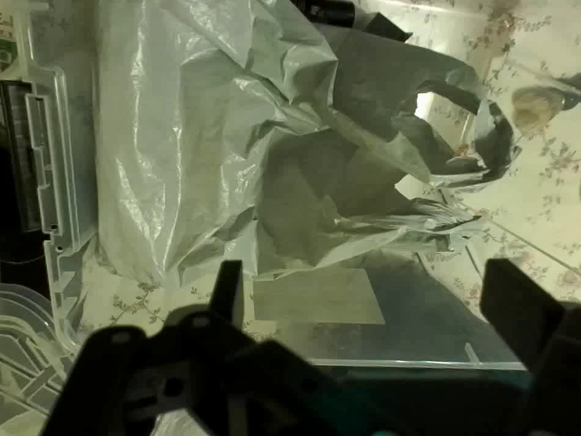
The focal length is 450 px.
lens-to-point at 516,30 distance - 59.2 cm
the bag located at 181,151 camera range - 39.9 cm
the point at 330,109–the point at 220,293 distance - 26.1 cm
